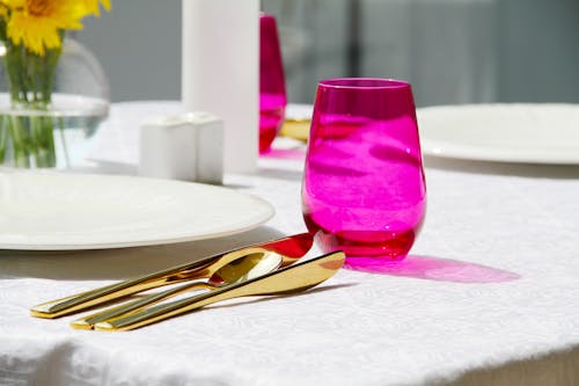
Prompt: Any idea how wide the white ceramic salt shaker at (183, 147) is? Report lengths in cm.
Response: 6.7

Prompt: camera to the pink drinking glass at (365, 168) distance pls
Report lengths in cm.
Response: 112.3

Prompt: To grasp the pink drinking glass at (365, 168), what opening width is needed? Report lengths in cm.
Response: 7.3

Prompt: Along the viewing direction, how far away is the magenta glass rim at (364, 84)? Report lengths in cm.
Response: 116.0

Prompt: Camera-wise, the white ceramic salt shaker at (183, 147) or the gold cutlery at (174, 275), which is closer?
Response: gold cutlery

